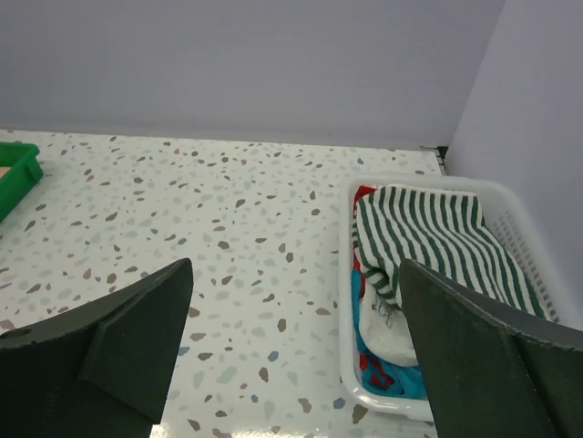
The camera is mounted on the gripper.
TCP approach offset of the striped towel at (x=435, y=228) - 9.7 inches
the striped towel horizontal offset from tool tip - Right by 7.9 inches
